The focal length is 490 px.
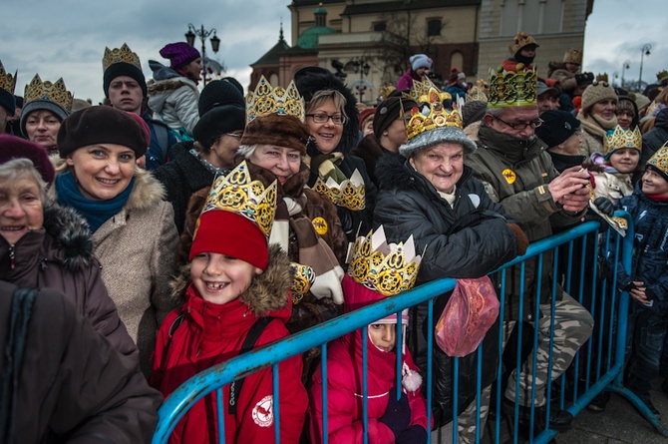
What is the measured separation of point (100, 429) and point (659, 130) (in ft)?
22.2

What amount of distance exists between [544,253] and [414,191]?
1.14 metres

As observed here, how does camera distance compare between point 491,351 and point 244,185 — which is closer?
point 244,185

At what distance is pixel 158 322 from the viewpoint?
8.43 feet

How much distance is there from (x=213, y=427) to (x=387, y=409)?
0.84 m

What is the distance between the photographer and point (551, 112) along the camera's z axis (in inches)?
173

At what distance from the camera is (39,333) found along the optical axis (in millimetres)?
1094

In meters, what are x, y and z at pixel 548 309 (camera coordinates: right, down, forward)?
(1.49, 0.61, 3.41)

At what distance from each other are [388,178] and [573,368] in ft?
7.96

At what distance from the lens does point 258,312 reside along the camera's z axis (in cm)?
212

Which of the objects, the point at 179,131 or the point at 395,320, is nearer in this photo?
the point at 395,320

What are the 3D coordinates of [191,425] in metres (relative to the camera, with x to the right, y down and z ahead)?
(-0.58, 0.82, 1.99)

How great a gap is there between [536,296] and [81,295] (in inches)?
102

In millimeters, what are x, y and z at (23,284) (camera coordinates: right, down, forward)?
(-1056, 214, 1673)

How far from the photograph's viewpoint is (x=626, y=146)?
5.06 metres

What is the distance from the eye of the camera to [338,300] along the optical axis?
2.61 metres

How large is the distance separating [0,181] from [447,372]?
2212mm

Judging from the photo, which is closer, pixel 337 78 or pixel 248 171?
pixel 248 171

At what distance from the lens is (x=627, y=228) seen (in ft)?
12.7

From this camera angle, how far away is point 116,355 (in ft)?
4.30

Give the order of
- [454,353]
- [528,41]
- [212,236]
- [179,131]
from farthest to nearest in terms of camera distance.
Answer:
[528,41] > [179,131] > [454,353] > [212,236]

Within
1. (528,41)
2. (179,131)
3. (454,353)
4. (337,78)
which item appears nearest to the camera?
(454,353)

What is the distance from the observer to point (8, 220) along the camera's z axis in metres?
1.64
